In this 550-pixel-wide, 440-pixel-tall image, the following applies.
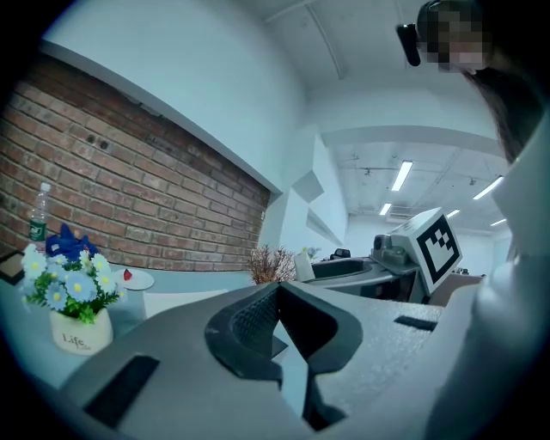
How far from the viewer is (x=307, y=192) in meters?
1.165

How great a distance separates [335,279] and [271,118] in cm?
108.8

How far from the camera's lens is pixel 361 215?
4.455 m

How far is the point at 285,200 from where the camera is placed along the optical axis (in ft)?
3.313

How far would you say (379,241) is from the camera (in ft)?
0.488

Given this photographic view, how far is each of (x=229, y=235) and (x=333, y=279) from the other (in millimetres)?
780

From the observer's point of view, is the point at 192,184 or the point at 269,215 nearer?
the point at 192,184

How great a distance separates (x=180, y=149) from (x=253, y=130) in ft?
1.454

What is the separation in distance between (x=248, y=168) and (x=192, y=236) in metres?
0.508

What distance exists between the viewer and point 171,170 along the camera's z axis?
1.621 feet

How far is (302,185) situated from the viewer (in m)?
1.063

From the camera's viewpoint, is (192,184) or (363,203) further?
(363,203)

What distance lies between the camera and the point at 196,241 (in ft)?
2.064

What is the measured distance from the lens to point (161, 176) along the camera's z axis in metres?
0.463

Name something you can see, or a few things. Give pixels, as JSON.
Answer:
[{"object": "container", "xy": [185, 302]}]

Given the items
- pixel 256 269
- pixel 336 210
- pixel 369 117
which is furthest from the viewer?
pixel 336 210

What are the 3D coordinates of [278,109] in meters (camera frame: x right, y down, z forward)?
(0.024, -0.914, 0.890)

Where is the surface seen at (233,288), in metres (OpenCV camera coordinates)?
(-0.207, 0.335, 0.571)
